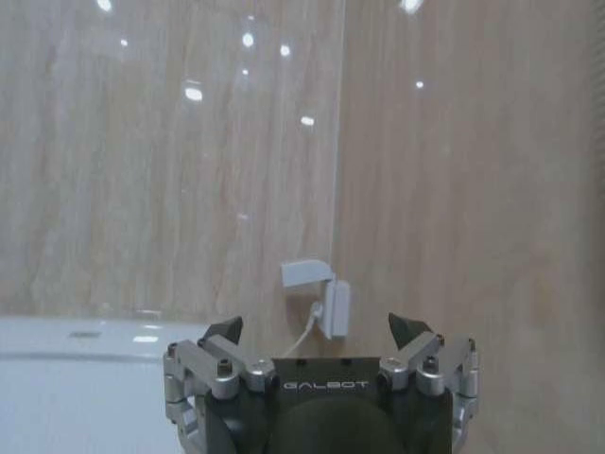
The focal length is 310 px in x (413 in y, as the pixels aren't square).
Input: need distance the spot at pixel [245, 26] to the spot at pixel [214, 210]
Options: 26.4 inches | 7.7 inches | 48.8 inches | 14.3 inches
Output: 14.3 inches
Input: Please tell me the depth of the spot at pixel [412, 237] as seen from the camera.
Options: 4.6 inches | 9.4 inches | 18.9 inches | 2.3 inches
Output: 18.9 inches
Input: the depth at the spot at pixel [214, 210]?
Options: 27.5 inches | 41.7 inches
Output: 27.5 inches
Input: The spot at pixel [50, 67] is how far from the camera?
Options: 26.3 inches | 6.5 inches | 13.1 inches
Output: 26.3 inches
Input: Judge whether the spot at pixel [216, 144] lies more than 20 inches away from the camera.
Options: No | Yes
Output: Yes
